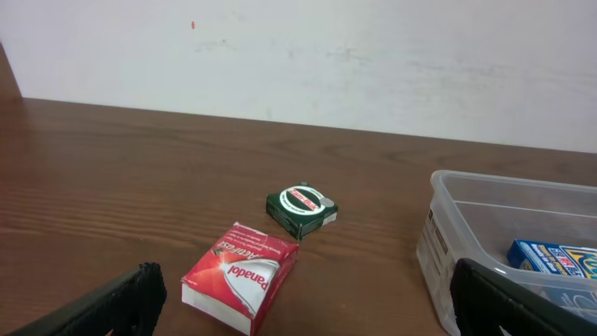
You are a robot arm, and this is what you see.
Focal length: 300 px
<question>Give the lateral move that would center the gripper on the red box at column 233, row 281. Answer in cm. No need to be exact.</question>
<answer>Left: 5 centimeters</answer>
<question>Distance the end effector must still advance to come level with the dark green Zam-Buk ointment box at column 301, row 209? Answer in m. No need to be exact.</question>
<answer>0.22 meters</answer>
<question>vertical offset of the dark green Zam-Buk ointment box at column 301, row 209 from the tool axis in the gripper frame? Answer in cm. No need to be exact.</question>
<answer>Down: 12 centimeters</answer>
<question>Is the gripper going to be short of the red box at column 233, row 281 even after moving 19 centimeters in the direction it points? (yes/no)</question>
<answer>No</answer>
